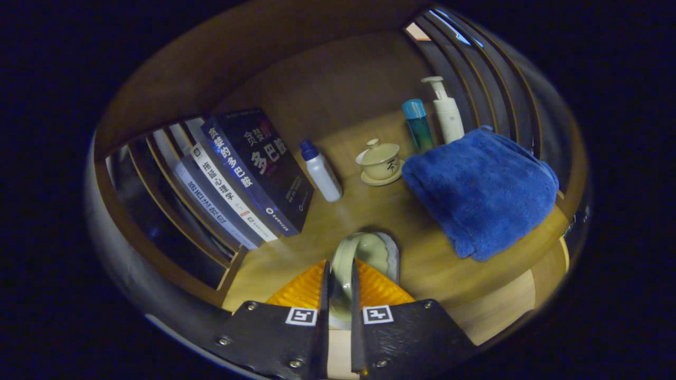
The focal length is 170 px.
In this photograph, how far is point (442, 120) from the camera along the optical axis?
243 mm

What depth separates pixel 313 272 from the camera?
0.391ft

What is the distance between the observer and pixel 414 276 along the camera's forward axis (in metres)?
0.15

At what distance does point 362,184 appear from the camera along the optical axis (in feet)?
1.15

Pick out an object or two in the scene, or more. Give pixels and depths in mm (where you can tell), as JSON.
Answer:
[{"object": "white pump bottle", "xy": [447, 114], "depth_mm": 228}, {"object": "folded blue towel", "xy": [480, 190], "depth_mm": 134}, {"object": "pale green cup", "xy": [364, 255]}, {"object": "saucer", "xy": [376, 182], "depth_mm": 306}, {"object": "blue cap", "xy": [308, 149], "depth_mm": 290}, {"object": "blue-green bottle", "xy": [418, 125], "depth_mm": 246}]

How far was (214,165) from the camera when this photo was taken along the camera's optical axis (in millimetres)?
217

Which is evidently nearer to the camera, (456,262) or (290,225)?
(456,262)

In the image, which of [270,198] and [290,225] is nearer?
[270,198]

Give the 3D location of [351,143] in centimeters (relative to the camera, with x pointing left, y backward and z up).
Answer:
(-2.1, -36.3, 13.6)

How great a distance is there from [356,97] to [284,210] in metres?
0.29

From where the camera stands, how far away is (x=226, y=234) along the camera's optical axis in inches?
10.96

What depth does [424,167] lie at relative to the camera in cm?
19.8

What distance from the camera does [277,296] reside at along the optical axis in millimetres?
81

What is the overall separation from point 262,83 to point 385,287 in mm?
449

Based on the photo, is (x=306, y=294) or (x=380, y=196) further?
(x=380, y=196)

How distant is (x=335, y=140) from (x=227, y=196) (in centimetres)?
25.3

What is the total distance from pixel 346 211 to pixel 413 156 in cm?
15.2

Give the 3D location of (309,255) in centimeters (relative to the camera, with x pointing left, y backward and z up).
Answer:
(4.9, -24.3, -10.1)
